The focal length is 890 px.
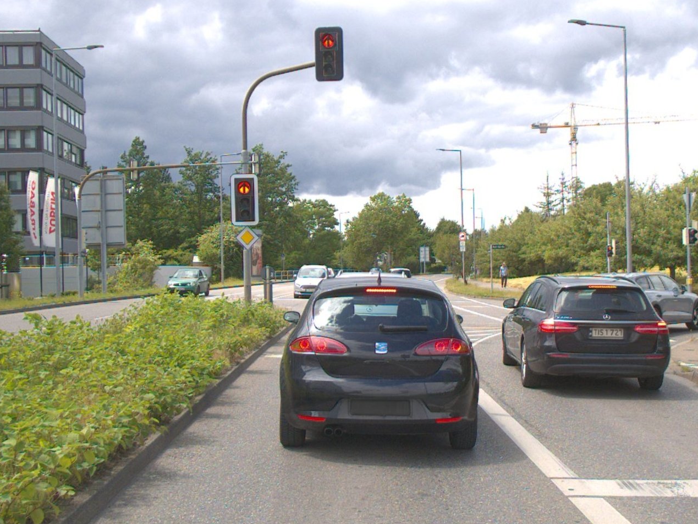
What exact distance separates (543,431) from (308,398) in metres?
2.75

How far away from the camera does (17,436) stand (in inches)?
208

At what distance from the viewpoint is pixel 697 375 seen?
501 inches

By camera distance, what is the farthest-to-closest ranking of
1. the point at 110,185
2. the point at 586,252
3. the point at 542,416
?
the point at 586,252 > the point at 110,185 > the point at 542,416

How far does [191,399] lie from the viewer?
938 centimetres

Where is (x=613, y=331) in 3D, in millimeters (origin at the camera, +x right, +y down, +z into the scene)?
(3268, 820, 10938)

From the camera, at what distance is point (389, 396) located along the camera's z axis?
711 cm

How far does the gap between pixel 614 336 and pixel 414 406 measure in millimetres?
4590

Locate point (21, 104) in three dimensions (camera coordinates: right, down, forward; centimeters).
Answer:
(-2741, -1253, 7505)

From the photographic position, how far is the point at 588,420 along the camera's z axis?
30.4ft

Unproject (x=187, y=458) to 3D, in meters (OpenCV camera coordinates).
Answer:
(-1.31, 1.53, 7.26)

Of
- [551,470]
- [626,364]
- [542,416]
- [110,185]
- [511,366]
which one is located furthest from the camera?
[110,185]

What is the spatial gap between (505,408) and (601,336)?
1657 millimetres

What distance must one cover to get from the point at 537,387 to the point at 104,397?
6105mm

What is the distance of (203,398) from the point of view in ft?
31.3

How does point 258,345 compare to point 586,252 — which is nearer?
point 258,345

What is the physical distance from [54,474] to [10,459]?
106 cm

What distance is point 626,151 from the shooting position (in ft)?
110

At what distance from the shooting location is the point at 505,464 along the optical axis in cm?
727

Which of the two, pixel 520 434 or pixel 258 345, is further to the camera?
pixel 258 345

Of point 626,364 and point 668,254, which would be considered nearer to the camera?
point 626,364

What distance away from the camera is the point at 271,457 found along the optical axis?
731 cm

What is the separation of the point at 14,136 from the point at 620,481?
76042mm
